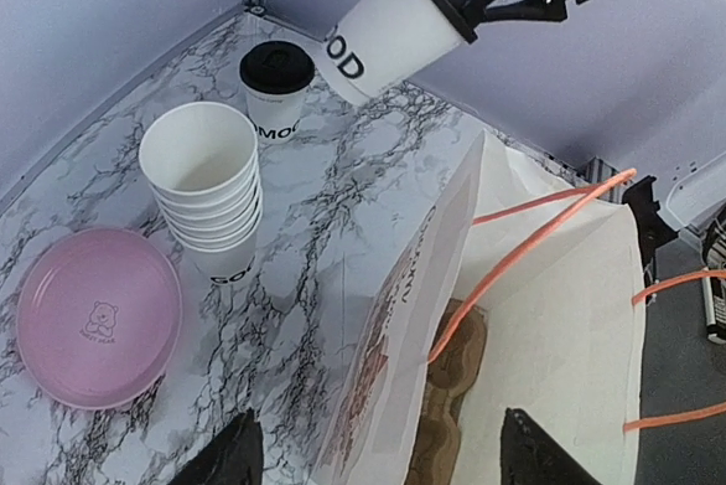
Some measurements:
| the black lid near <276, 68> alignment move from the gripper's centerline (millimeters; use signs: + is right and up) | [-117, +54] |
| the white paper bag near <565, 331> lateral displacement from the jaws (millimeters; positive means right) | +127 |
| fingertips to the brown cup carrier near <452, 375> (millimeters) | 301 |
| the pink plate near <100, 298> side relative to gripper (left/right) | left |
